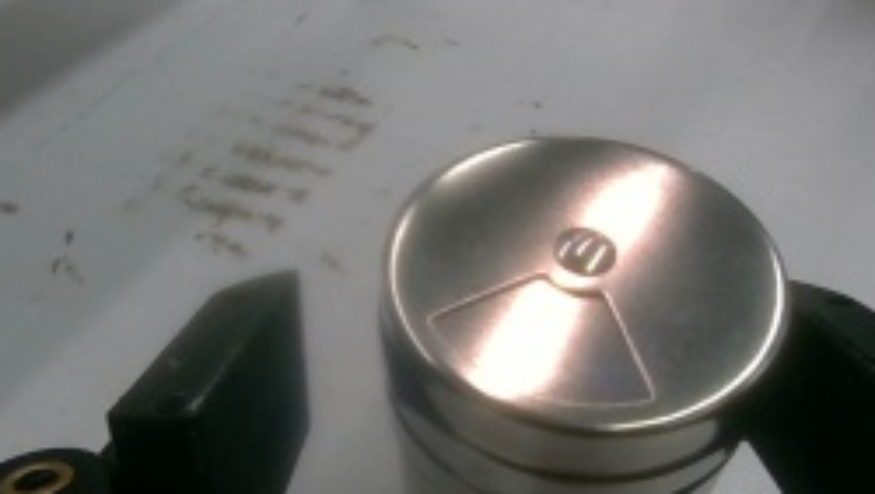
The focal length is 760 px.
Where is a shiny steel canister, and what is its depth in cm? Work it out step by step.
Position in the image: (582, 313)
Endpoints: (393, 409), (722, 409)
Size in the image = 722 - 393 = 329 px
Actual size ≈ 3.1 cm
Depth = focal length · actual size / size in the image = 760 · 3.1 / 329 = 7.2 cm
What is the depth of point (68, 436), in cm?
14.9
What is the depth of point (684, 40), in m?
0.249
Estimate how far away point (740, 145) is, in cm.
21.4
